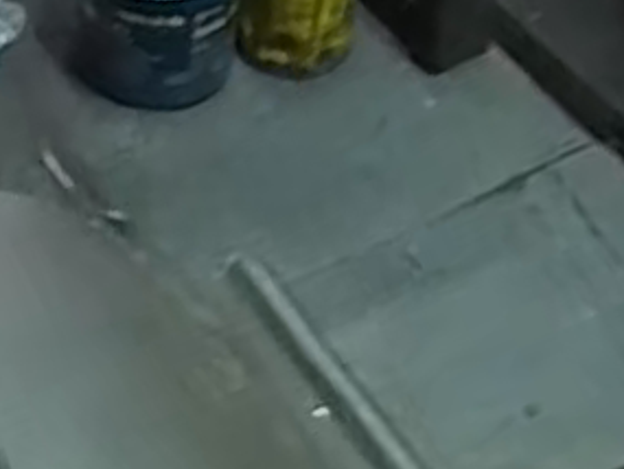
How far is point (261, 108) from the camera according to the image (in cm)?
83.2

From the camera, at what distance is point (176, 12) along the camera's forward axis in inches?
30.07

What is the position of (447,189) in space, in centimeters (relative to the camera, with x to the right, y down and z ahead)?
(7.9, -2.6, 81.0)

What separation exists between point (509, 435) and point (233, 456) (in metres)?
0.152

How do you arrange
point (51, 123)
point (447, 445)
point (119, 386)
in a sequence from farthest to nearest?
point (51, 123)
point (447, 445)
point (119, 386)

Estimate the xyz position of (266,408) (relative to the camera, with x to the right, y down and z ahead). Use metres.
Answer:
(-0.014, 0.054, 0.430)

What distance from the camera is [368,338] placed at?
532 millimetres

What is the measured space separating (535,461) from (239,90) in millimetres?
389

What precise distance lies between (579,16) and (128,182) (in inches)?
22.53

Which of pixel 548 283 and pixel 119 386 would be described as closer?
pixel 119 386

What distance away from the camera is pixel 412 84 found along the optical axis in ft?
2.820

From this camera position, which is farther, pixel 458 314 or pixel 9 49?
pixel 9 49

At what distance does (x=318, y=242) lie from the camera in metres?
0.770

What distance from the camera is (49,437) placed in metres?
0.357

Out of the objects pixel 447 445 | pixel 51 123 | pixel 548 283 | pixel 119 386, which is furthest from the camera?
pixel 51 123

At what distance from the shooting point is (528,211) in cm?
80.9

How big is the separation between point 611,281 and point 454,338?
0.890 ft

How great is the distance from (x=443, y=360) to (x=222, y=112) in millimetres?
333

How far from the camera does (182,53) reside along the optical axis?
2.578 ft

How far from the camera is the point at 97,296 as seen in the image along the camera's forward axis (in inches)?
16.17

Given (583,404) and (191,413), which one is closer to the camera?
(191,413)

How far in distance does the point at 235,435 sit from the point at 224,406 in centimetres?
1.2

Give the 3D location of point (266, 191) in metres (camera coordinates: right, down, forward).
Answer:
(-0.027, -0.025, 0.793)
